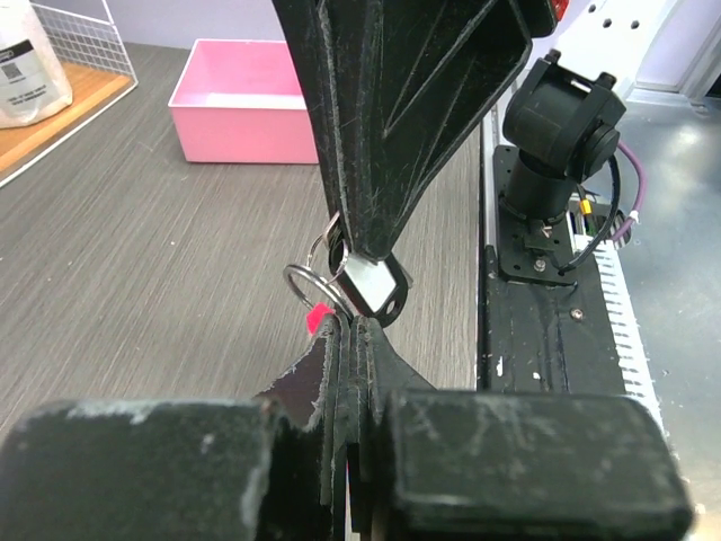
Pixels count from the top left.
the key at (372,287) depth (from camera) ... 5.8 in
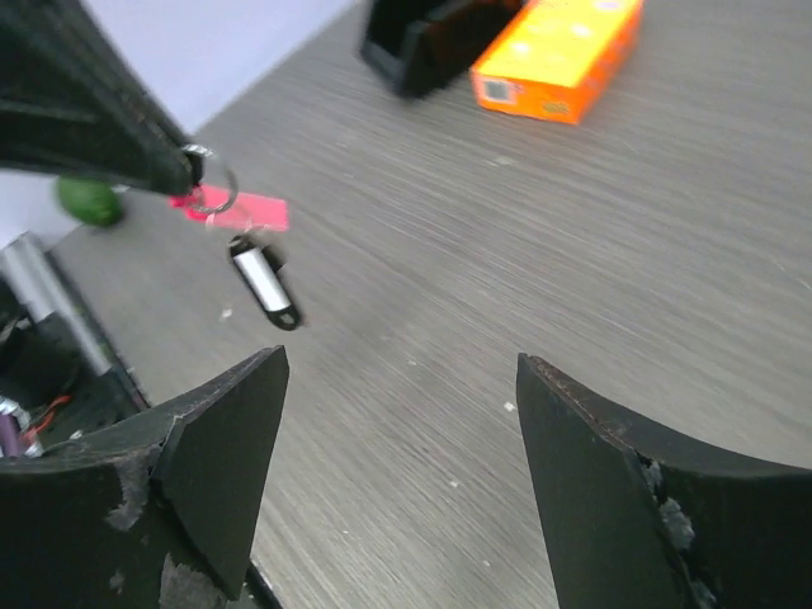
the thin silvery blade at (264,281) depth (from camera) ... 8.7 in
